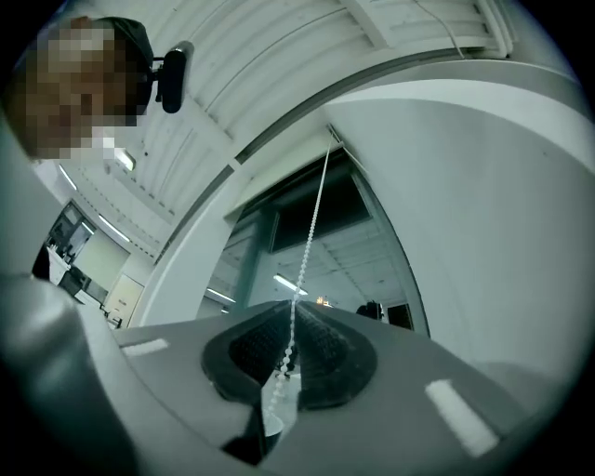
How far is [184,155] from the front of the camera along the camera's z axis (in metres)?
1.222

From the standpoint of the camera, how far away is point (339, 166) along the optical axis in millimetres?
941

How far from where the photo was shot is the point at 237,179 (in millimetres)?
997

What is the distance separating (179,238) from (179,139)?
143.5 centimetres

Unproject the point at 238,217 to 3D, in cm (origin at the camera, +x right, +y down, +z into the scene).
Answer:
(-38.4, -11.6, 88.0)

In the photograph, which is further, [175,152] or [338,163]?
[175,152]

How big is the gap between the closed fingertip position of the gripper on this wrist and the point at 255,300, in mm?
777

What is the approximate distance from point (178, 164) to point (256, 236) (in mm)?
1424

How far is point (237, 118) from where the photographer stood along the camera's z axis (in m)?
1.003

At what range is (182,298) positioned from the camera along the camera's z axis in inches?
18.06

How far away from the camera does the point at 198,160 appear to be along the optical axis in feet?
4.193

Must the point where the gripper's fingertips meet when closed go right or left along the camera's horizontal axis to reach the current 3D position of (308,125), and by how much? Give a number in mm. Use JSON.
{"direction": "right", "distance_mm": 84}

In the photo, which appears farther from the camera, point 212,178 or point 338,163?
point 212,178

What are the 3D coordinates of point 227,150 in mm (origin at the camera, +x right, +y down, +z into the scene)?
(-614, -745, 1058)

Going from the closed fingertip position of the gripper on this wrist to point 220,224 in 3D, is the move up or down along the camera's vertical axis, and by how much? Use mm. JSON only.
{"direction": "up", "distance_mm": 112}

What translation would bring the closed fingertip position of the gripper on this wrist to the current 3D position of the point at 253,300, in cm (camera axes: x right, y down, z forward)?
(-24.8, 33.3, 65.3)

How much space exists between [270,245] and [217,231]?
1.364ft

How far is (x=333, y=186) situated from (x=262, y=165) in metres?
0.588

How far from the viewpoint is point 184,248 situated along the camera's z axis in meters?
0.544

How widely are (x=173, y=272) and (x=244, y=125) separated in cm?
129.3

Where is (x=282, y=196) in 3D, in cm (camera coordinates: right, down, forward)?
(-12.8, -32.8, 118.2)

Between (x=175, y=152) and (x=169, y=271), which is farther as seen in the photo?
(x=175, y=152)

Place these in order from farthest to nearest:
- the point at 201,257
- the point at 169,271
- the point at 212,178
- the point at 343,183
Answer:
the point at 212,178 → the point at 343,183 → the point at 201,257 → the point at 169,271

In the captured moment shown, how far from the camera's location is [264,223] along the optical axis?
1.173 metres

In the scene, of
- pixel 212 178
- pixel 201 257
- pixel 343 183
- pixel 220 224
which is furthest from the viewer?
pixel 212 178

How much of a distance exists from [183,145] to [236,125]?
2.261 ft

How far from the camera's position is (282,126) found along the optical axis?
1012 millimetres
